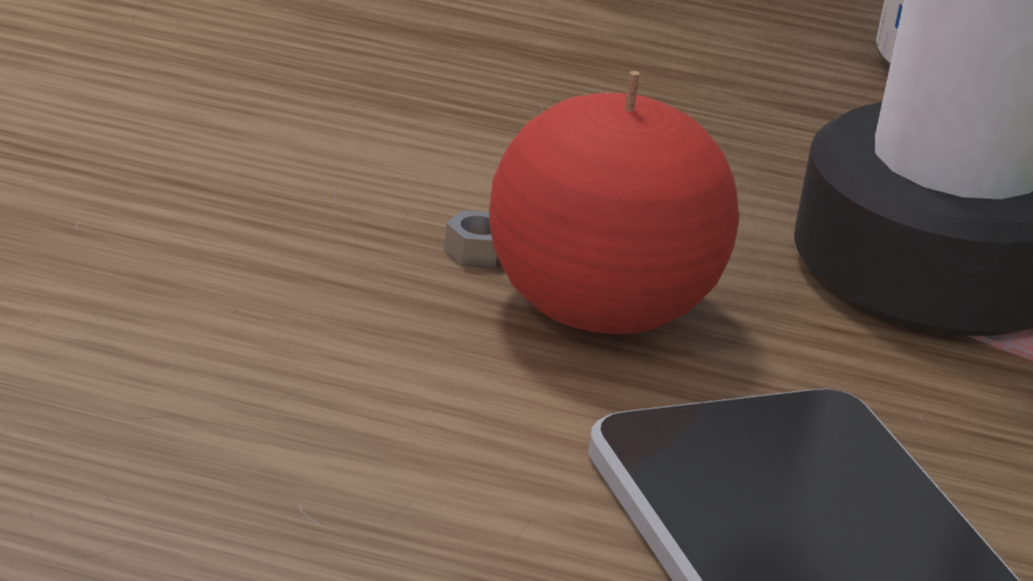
Q: Camera-to-nut at pixel column 470, row 240 range?
A: 0.607 m
Q: Camera-to-surface at column 892, row 26 range?
A: 0.744 m
Q: Camera-to-surface at column 484, row 179 range?
A: 0.656 m
Q: Camera-to-surface at column 499, row 227 range?
A: 0.571 m
